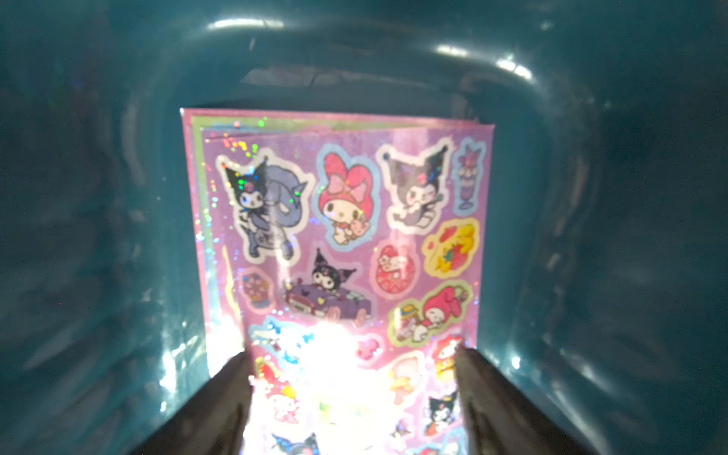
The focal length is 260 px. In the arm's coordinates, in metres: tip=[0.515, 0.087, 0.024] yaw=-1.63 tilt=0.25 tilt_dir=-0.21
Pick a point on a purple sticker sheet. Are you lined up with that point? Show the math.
Purple sticker sheet: pixel (339, 225)
Going straight down, the gripper lands at: (356, 364)
Error right in the picture ≈ -0.006 m
Error up in the picture ≈ 0.052 m
Picture right, in the arm's axes = (cos(yaw), sin(yaw)) = (cos(-1.63), sin(-1.63)) = (-0.059, -0.998)
Picture up, in the arm's axes = (-sin(yaw), cos(yaw)) = (0.998, -0.059)
Move = error right × picture right + error up × picture up = -0.006 × (-0.059, -0.998) + 0.052 × (0.998, -0.059) = (0.052, 0.003) m
Target = tip + move = (0.515, 0.087) + (0.052, 0.003) = (0.567, 0.090) m
Distance to move = √(0.052² + 0.003²) = 0.052 m
Lined up (within 0.02 m)? 0.052 ≥ 0.02, so no
